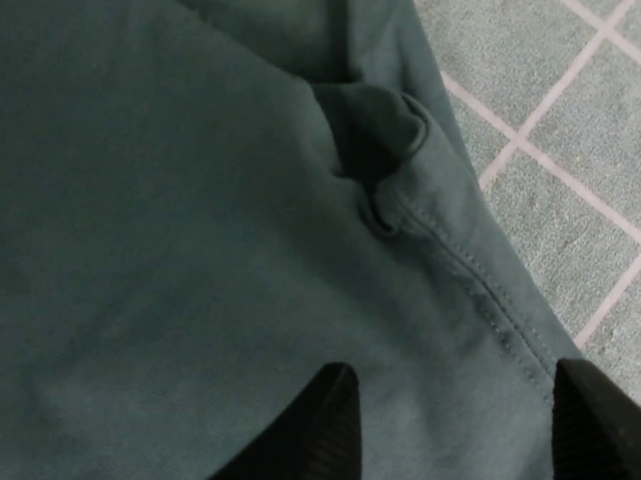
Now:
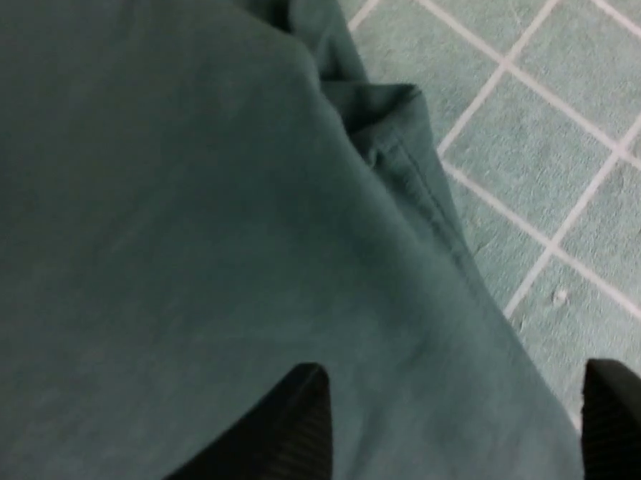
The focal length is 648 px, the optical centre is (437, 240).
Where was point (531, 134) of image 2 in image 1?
[632, 115]
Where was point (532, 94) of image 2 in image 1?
[636, 68]
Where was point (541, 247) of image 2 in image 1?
[639, 247]
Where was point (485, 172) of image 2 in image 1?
[575, 157]
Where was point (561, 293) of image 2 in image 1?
out of view
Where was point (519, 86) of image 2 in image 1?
[621, 57]
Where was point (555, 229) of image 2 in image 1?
out of view
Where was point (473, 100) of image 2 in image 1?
[567, 73]
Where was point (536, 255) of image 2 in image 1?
[633, 255]
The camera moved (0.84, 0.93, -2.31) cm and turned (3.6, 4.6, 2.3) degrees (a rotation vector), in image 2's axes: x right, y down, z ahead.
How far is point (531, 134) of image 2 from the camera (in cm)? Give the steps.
Match in image 1: (632, 115)
Lens distortion: small
Corrected for the turn = (632, 115) rotated by (-3.6, -4.6, -2.3) degrees = (571, 152)
Shift in x = 571 − 531 = 40 px
Pixels from centre = 571 − 437 = 134 px
Depth = (focal length × move right − pixels from centre × move ahead) / shift = (648 × 0.84 − 134 × (-2.31)) / 40 = (544.32 − (-309.54)) / 40 = 853.86 / 40 = 21.3 cm
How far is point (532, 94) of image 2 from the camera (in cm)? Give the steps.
Match in image 1: (636, 68)
Lens distortion: small
Corrected for the turn = (636, 68) rotated by (-3.6, -4.6, -2.3) degrees = (572, 107)
Shift in x = 572 − 532 = 40 px
Pixels from centre = 572 − 437 = 135 px
Depth = (focal length × move right − pixels from centre × move ahead) / shift = (648 × 0.84 − 135 × (-2.31)) / 40 = (544.32 − (-311.85)) / 40 = 856.17 / 40 = 21.4 cm
